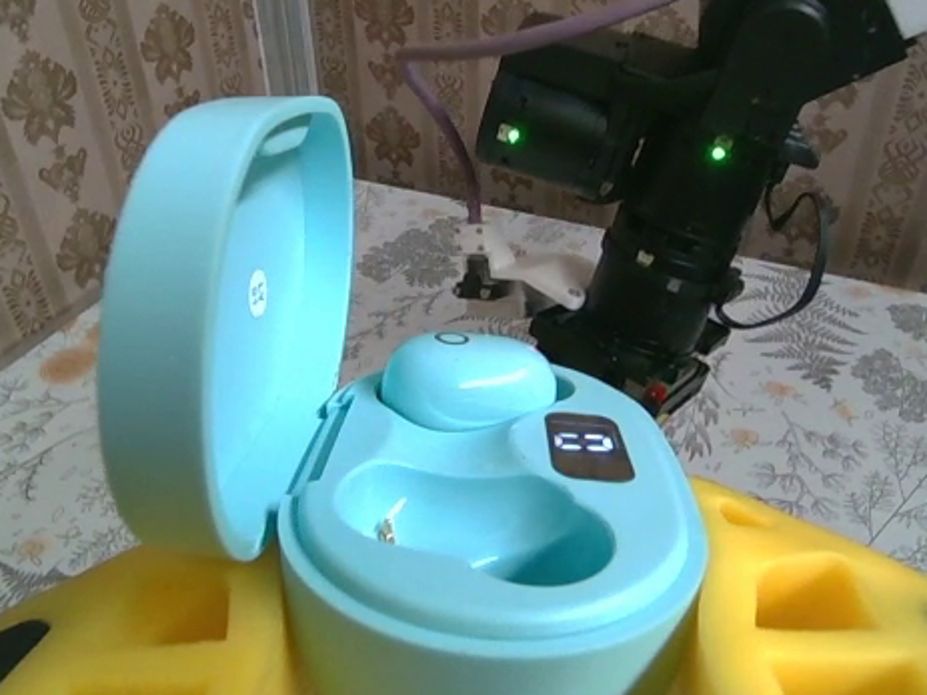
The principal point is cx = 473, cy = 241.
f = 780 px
x, y, z in millimetres of the earbud relative to the camera (x right, y down, z forward)?
(-2, 16, 87)

